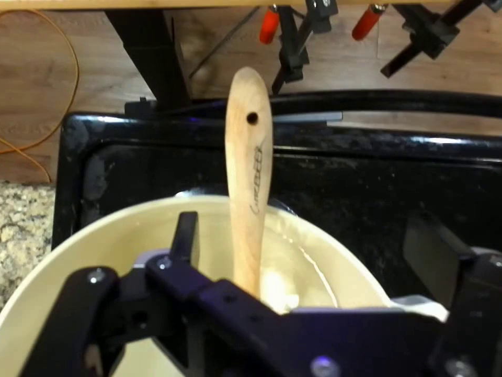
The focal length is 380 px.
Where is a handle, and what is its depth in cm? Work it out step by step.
Location: (248, 132)
Endpoints: (227, 182), (270, 182)
Span in the image = 270 − 227 = 43 px
True span ≈ 2.0 cm
Distance from the camera = focal length × true span ÷ span in the image = 380 × 2.0 ÷ 43 = 17.7 cm
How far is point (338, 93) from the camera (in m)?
0.417
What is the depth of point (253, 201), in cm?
18.0
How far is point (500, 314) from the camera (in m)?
0.086
